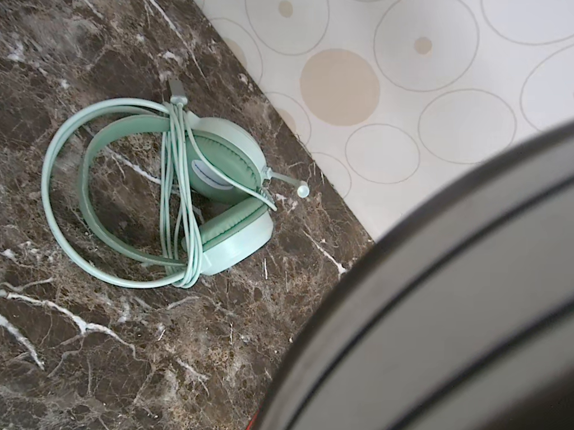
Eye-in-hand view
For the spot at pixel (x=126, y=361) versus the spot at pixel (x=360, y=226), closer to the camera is the spot at pixel (x=126, y=361).
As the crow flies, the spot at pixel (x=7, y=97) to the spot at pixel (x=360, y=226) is 52.2 centimeters.
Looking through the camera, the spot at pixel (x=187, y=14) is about 47.5 centimeters away.
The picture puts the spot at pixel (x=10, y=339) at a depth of 29.8 centimeters.
